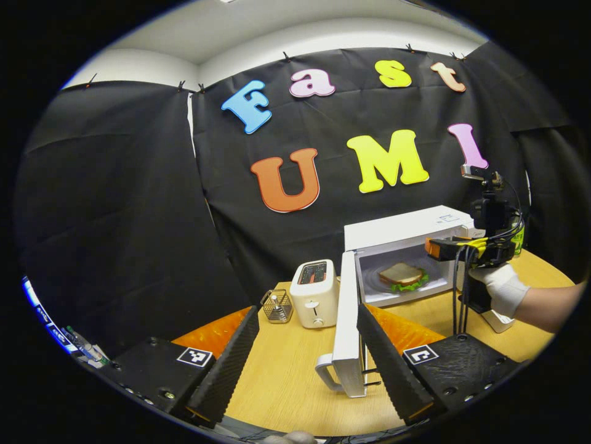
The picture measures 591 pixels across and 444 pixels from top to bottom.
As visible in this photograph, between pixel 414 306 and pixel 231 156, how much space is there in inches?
38.64

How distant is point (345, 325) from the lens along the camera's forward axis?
0.197 metres

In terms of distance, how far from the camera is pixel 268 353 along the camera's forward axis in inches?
15.82

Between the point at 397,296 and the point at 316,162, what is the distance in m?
0.670

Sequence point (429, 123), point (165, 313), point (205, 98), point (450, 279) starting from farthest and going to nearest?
point (205, 98) → point (429, 123) → point (165, 313) → point (450, 279)

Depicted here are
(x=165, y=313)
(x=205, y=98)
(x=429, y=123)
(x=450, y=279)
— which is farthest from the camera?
(x=205, y=98)

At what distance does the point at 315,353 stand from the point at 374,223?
477 millimetres

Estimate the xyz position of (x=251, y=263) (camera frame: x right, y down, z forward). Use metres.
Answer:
(-0.216, 0.227, 0.919)

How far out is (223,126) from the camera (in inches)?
32.77

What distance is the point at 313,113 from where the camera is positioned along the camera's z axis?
0.776 meters

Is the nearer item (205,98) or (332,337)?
(332,337)

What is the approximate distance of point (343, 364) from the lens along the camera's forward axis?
14.5 centimetres

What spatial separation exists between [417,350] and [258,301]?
1.024 metres

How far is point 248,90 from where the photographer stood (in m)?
0.783

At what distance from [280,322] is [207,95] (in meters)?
1.274

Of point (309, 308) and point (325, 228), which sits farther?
point (325, 228)

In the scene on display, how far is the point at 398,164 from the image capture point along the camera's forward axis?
2.472ft

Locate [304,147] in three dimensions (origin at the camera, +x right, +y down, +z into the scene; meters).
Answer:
(0.035, -0.376, 0.814)

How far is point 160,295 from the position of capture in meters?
0.570

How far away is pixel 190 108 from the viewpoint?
81.4cm

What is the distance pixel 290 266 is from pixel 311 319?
1.425 ft

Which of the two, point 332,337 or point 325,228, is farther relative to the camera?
point 325,228

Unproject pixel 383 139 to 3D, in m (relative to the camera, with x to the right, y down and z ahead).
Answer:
(0.384, -0.425, 0.745)
